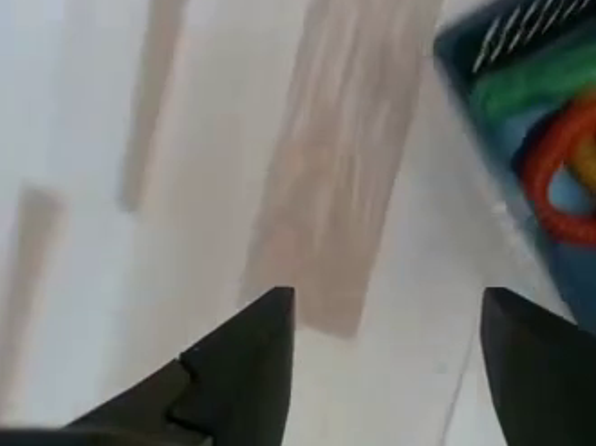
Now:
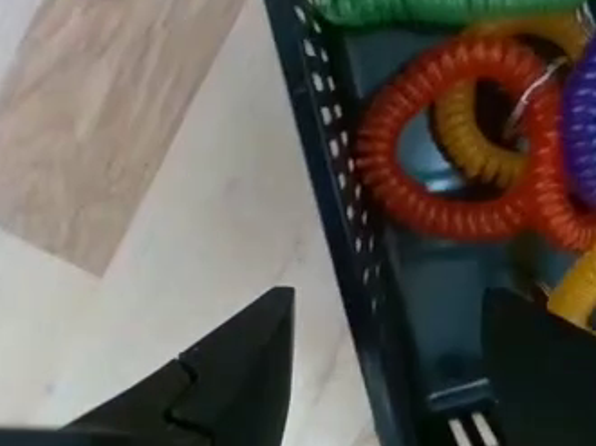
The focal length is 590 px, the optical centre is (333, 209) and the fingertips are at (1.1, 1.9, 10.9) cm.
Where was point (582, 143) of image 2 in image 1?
out of view
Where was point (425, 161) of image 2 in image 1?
[573, 198]
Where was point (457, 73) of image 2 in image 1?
[582, 129]
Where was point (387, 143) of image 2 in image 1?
[540, 191]
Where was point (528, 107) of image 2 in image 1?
out of view
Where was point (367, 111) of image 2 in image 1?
[522, 171]
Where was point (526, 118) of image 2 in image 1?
out of view
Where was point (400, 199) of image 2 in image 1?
[555, 229]
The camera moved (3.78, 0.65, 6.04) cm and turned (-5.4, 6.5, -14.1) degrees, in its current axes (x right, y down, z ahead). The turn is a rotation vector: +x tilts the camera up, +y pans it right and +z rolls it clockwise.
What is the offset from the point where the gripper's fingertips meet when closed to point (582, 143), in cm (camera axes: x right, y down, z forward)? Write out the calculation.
Same point in image 1: out of view, so can't triangulate
Estimated depth ≈ 12.3 cm
Right of the camera = (x - centre x) · depth / focal length = (582 - 333) · 12.3 / 590 = 5.2 cm
Down from the camera = (y - centre y) · depth / focal length = (143 - 209) · 12.3 / 590 = -1.4 cm
From the fingertips = (right, down, depth) - fingertips = (5.2, -1.4, 12.3) - (1.1, 1.9, 10.9) = (4.1, -3.3, 1.4) cm
Between the fingers? no
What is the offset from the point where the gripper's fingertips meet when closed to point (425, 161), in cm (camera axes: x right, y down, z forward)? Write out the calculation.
Same point in image 1: (573, 198)
Lens distortion: small
Without the rotation = (573, 198) rotated by (5.4, -6.5, 14.1) degrees = (501, 193)
Shift in x = 501 - 425 = 76 px
Pixels from centre = 501 - 333 = 168 px
Depth = (focal length · move right - pixels from centre · move ahead) / shift = (590 · 3.78 - 168 · 6.04) / 76 = (2230.2 - 1014.72) / 76 = 1215.48 / 76 = 16.0 cm
Right of the camera = (x - centre x) · depth / focal length = (425 - 333) · 16.0 / 590 = 2.5 cm
Down from the camera = (y - centre y) · depth / focal length = (161 - 209) · 16.0 / 590 = -1.3 cm
From the fingertips = (right, down, depth) - fingertips = (2.5, -1.3, 16.0) - (1.1, 1.9, 10.9) = (1.4, -3.2, 5.1) cm
Between the fingers? no
